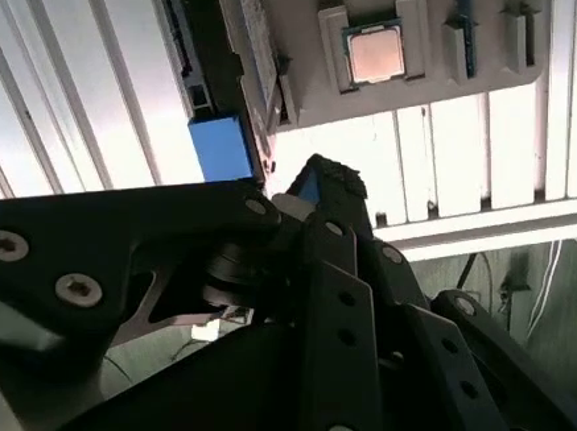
What's the z-distance of the surface at (x=75, y=117) from the camera?
A) 542 mm
B) 377 mm
Answer:
B)
In this image, is the surface at (x=487, y=409) over 100 mm away from the camera?
A) Yes
B) No
Answer:
B)
How far off is the surface at (x=201, y=385) from whoever took this picture?
A) 11 mm
B) 72 mm
C) 38 mm
D) 21 mm
Answer:
B)
Depth of the surface at (x=384, y=169) from the viewer?
A) 221 mm
B) 385 mm
C) 127 mm
D) 673 mm
Answer:
B)
Which one is more distant from the lens: the surface at (x=569, y=157) or the surface at (x=478, y=273)?
A) the surface at (x=478, y=273)
B) the surface at (x=569, y=157)
Answer:
A)
Tell me the distance between the camera and the surface at (x=444, y=397).
A) 126 mm
B) 80 mm
Answer:
B)
